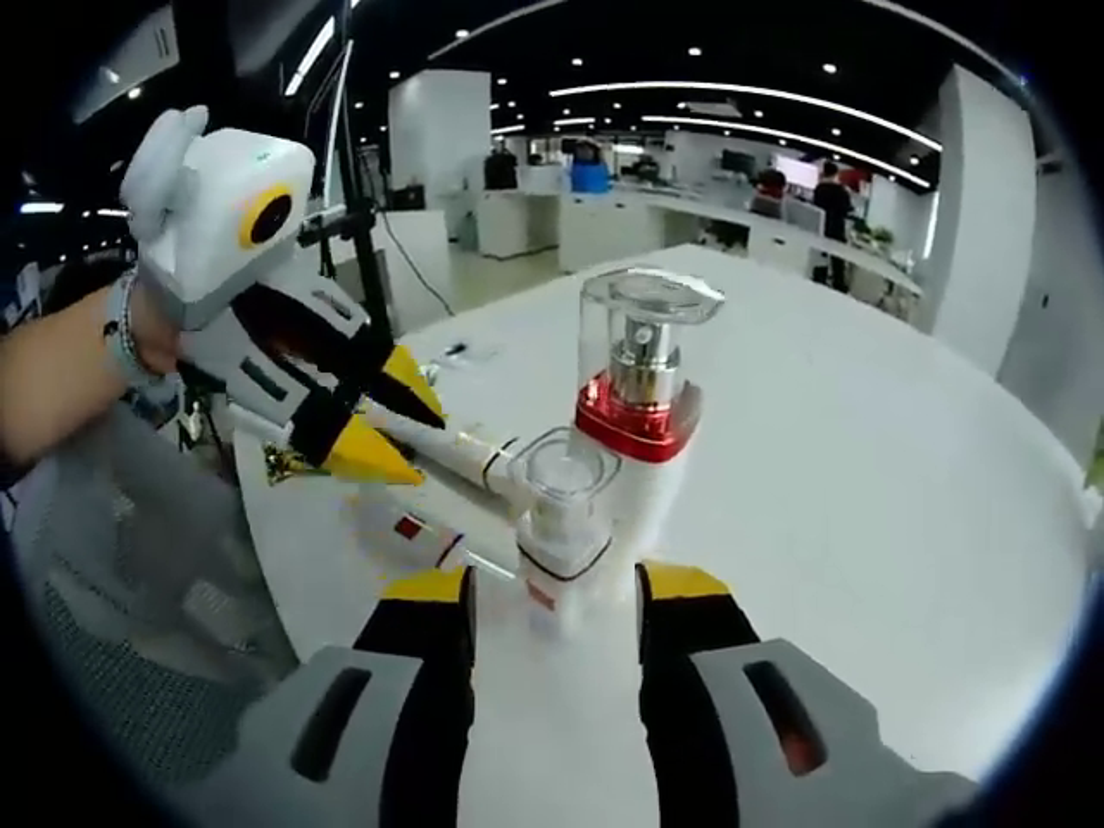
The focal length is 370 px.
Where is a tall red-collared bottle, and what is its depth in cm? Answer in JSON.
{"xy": [639, 406], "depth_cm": 10.8}
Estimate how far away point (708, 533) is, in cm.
21.7
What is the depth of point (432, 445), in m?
0.26
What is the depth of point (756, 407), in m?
0.33
